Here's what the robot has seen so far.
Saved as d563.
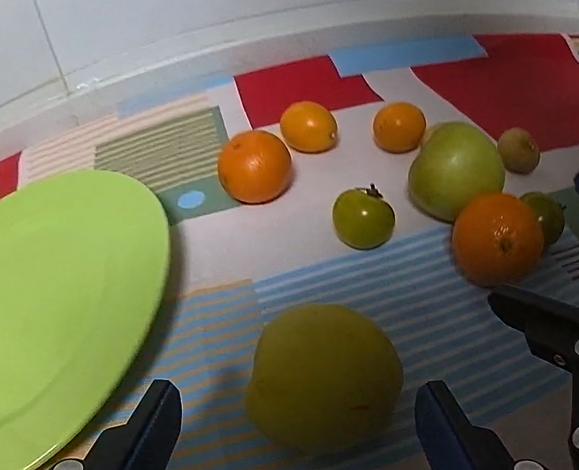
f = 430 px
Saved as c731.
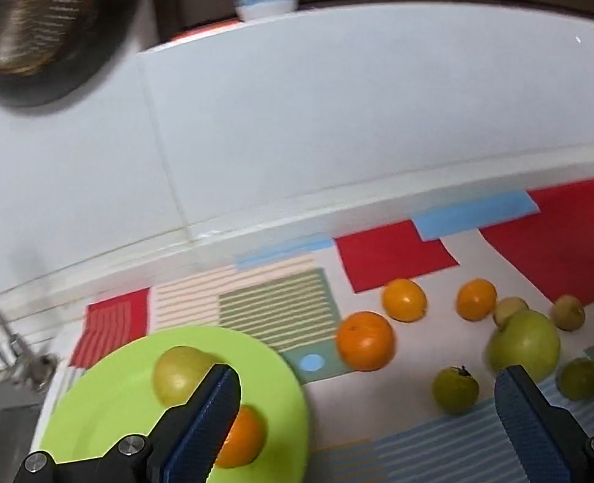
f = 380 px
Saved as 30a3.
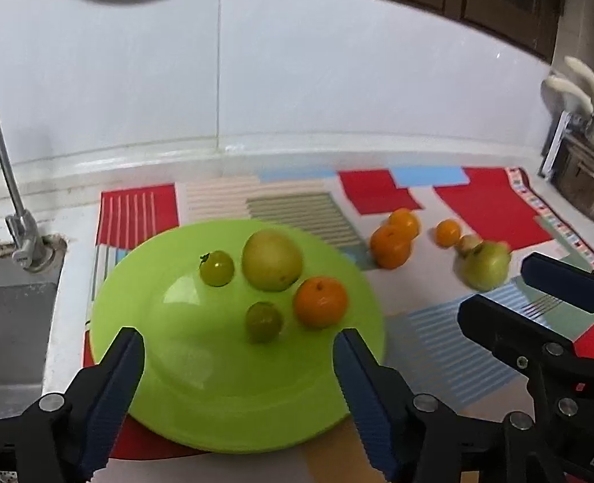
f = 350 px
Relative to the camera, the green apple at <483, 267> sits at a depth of 31 centimetres.
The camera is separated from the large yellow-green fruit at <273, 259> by 27 centimetres.
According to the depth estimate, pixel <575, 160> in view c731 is 40 centimetres from the camera.
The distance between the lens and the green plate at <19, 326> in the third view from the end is 19 centimetres.
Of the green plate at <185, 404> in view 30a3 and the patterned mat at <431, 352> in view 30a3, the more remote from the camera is the patterned mat.
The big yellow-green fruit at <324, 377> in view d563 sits 11 centimetres from the camera.
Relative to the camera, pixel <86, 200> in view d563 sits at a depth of 25 centimetres.
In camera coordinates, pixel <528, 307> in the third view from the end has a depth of 12 centimetres.
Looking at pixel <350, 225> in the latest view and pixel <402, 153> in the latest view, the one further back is pixel <402, 153> in the latest view.
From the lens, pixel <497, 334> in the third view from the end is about 16 centimetres away.
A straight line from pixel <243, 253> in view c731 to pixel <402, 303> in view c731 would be 19 centimetres long.
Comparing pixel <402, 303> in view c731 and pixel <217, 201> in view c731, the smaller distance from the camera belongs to pixel <402, 303> in view c731.
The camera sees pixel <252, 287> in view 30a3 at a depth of 29 centimetres.
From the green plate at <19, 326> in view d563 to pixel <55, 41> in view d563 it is 26 centimetres.
